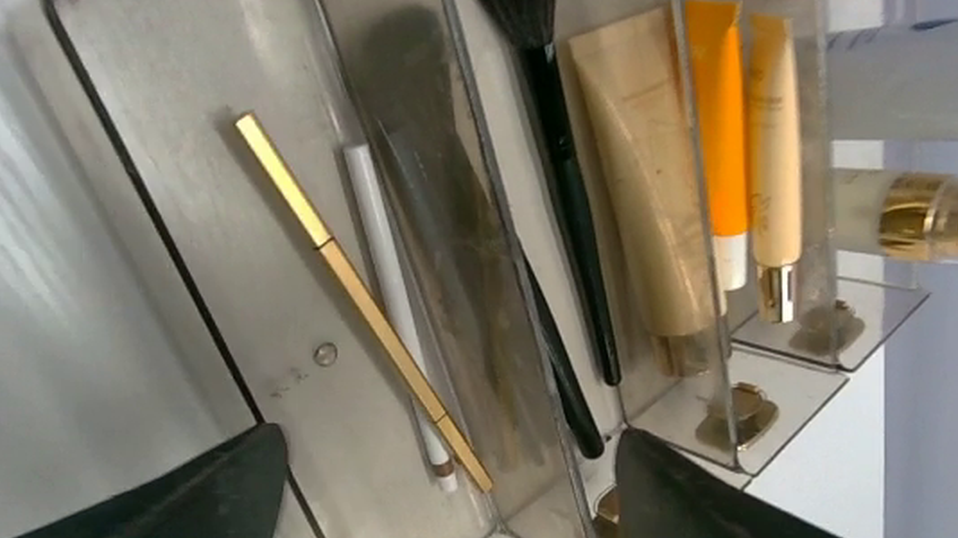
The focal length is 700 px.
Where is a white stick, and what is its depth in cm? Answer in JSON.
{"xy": [391, 305], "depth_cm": 23.0}
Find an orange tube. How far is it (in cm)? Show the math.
Position in the image: (716, 135)
Edges: (712, 1), (727, 291)
Apparent span = √((727 - 712)² + (291 - 1)²) = 290 px
True span ≈ 11.4 cm
Distance from the camera = focal length · true span / apparent span = 700 · 11.4 / 290 = 27.5 cm
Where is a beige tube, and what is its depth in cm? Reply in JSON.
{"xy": [644, 171], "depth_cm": 25.9}
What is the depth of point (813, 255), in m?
0.291
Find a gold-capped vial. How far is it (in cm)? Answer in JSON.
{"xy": [924, 216], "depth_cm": 27.7}
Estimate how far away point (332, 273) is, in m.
0.213
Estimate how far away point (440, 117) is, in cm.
18.5
